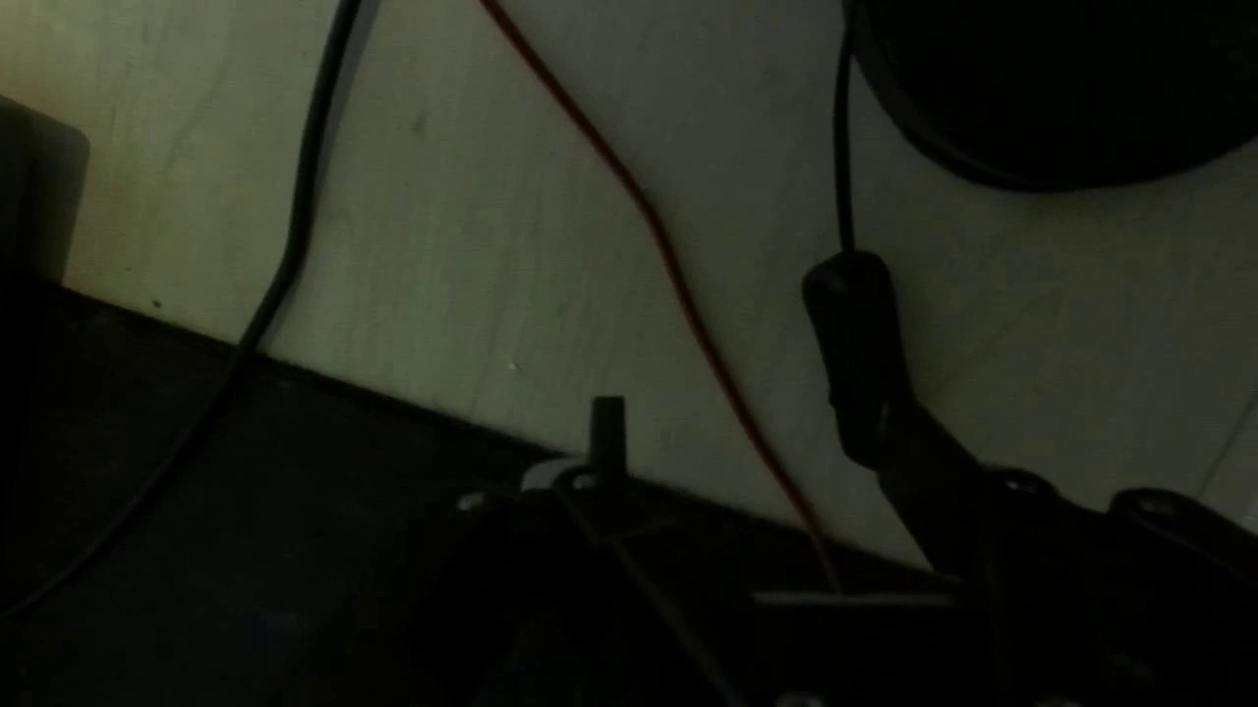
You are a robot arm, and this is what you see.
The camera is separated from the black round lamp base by 16.1 cm.
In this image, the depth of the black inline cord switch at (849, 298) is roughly 17.8 cm.
